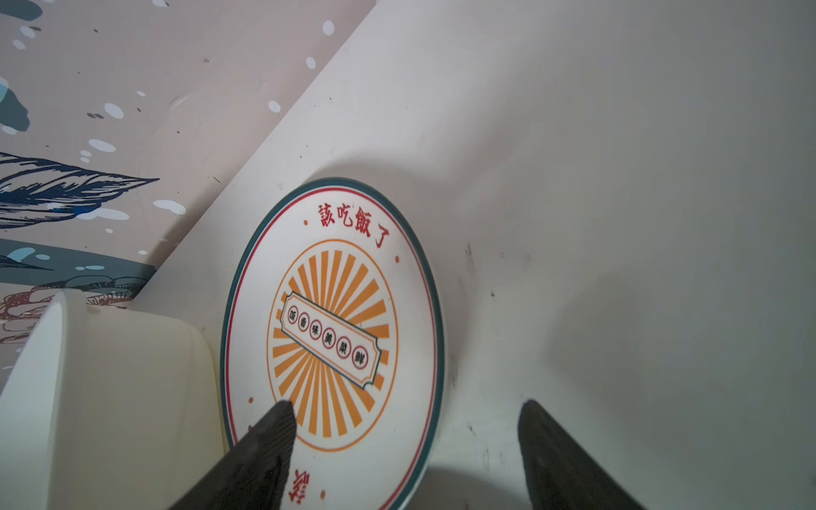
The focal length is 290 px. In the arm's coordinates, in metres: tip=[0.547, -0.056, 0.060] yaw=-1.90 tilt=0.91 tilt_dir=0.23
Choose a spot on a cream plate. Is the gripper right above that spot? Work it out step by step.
Cream plate: at (332, 342)
Going straight down, the gripper lands at: (446, 400)
Gap right in the image ~ -0.076 m
Gap up in the image ~ 0.019 m
Image right, in the arm's axes = (cos(yaw), sin(yaw)) = (cos(-1.90), sin(-1.90)) = (-0.323, -0.946)
Image up, in the arm's axes = (-sin(yaw), cos(yaw)) = (0.946, -0.323)
Move = gap right * image right + gap up * image up = -0.076 * (-0.323, -0.946) + 0.019 * (0.946, -0.323) = (0.043, 0.066) m
Target = tip + move = (0.547, -0.056) + (0.043, 0.066) = (0.590, 0.010) m
Distance to move = sqrt(0.043**2 + 0.066**2) = 0.079 m
Lined up (within 0.02 m)? 0.079 >= 0.02, so no
